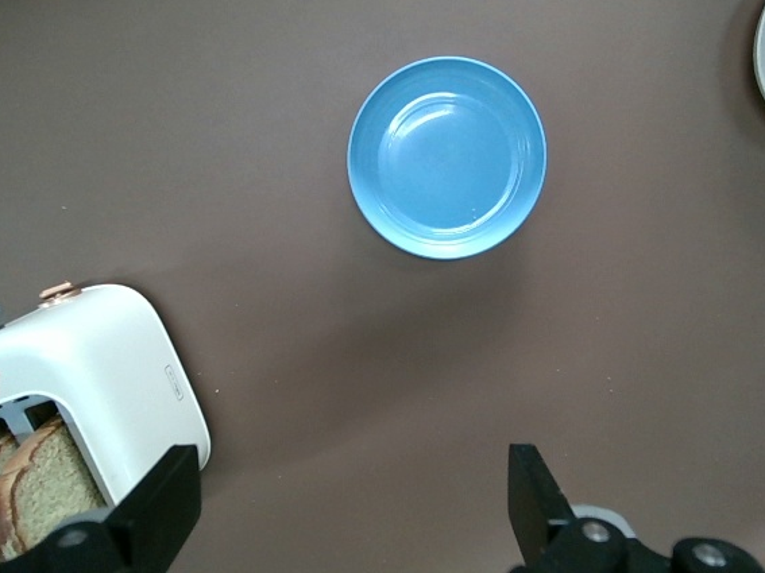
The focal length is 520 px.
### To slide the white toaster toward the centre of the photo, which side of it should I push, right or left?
Left.

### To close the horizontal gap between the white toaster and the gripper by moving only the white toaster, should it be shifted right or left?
Right.

